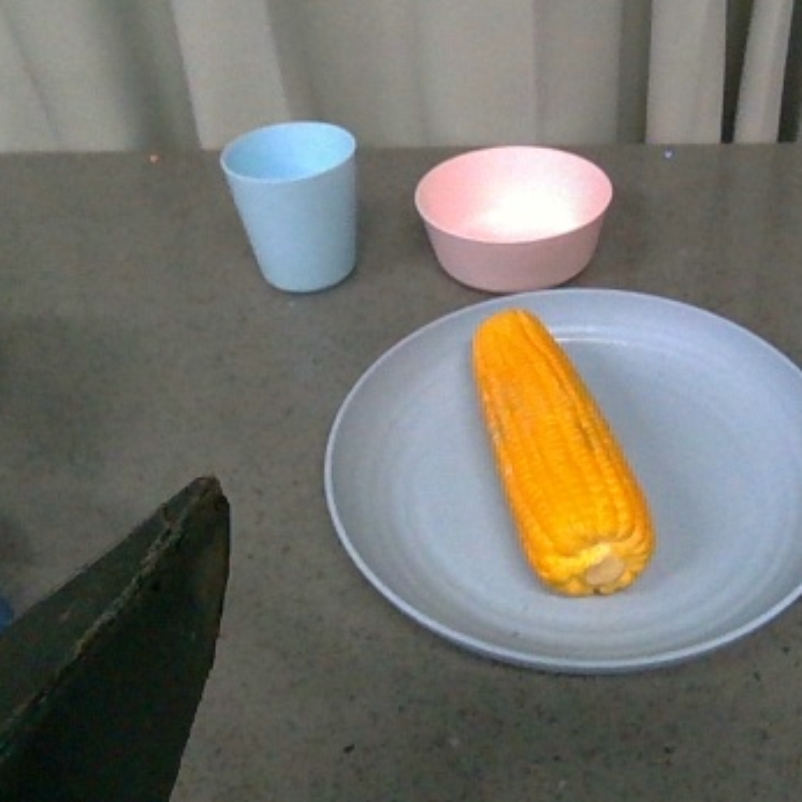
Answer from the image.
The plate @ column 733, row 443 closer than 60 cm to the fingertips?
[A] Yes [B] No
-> [A] Yes
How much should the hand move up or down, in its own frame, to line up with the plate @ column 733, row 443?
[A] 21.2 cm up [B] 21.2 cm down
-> [B] 21.2 cm down
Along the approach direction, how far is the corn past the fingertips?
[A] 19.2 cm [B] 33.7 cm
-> [A] 19.2 cm
